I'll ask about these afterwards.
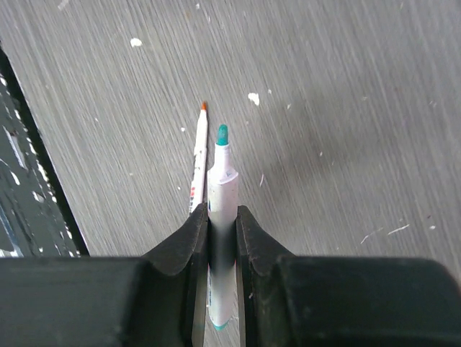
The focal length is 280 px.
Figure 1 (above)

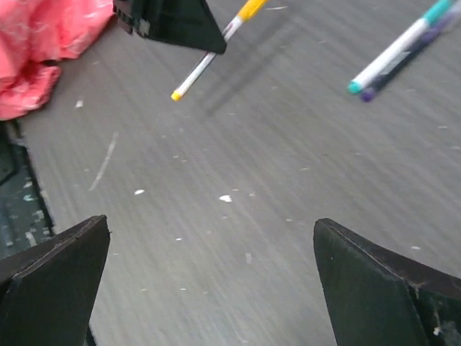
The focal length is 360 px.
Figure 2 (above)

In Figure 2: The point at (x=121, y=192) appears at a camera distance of 41 cm.
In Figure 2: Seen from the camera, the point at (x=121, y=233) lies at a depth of 39 cm.
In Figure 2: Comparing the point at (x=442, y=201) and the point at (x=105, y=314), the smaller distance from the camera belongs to the point at (x=442, y=201).
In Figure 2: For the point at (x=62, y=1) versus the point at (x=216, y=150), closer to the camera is the point at (x=216, y=150).
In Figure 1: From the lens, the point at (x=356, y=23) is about 20 cm away.
